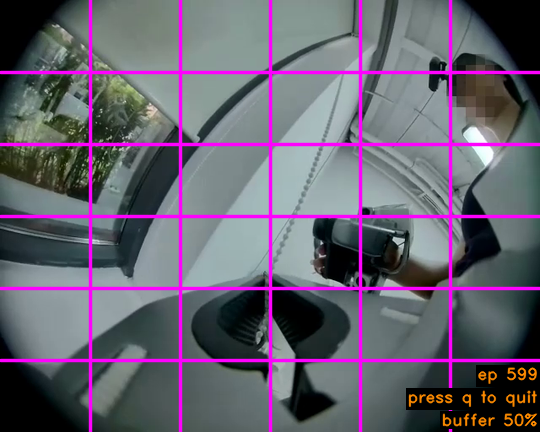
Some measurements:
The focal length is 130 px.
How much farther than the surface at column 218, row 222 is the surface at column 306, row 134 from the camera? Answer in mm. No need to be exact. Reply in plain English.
98 millimetres, approximately.
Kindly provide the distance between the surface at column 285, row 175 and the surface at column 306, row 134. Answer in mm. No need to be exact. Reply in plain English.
About 156 millimetres apart.
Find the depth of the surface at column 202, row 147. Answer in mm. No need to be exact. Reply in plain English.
That's 330 millimetres.
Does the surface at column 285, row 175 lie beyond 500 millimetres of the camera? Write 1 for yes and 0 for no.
0
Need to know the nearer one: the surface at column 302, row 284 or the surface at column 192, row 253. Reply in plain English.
The surface at column 302, row 284 is in front.
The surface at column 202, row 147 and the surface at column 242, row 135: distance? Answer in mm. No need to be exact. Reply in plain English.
That's roughly 130 millimetres.
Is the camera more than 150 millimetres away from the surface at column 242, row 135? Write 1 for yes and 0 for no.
1
